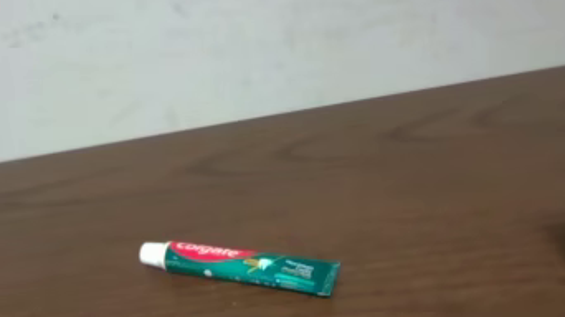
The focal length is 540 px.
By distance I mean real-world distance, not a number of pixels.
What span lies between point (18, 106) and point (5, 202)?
119 mm

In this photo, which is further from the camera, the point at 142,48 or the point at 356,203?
the point at 142,48

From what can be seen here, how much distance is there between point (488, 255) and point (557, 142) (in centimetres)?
18.2

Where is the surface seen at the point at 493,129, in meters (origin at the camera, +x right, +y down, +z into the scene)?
(0.208, -0.028, 0.527)

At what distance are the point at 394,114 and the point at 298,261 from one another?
0.900ft

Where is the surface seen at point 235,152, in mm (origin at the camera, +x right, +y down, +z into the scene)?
(-48, -5, 560)

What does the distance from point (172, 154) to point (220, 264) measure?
22.8cm

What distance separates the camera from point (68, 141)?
0.620m

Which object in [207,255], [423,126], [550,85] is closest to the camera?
[207,255]

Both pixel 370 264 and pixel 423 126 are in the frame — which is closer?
pixel 370 264

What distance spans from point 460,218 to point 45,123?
0.456 meters

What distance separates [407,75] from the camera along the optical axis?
627 millimetres

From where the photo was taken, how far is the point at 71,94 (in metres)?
0.596

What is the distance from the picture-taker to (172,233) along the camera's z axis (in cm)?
44.7

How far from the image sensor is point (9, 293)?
1.330 ft

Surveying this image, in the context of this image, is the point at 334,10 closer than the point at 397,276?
No

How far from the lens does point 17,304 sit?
15.44 inches

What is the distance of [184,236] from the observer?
1.442 feet

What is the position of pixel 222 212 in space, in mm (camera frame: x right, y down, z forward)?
(-52, 47, 464)

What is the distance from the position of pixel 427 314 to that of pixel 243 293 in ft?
0.409

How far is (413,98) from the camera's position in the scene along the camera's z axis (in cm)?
61.8

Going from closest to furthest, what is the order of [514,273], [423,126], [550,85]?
[514,273]
[423,126]
[550,85]

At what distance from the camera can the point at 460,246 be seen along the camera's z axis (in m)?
0.381
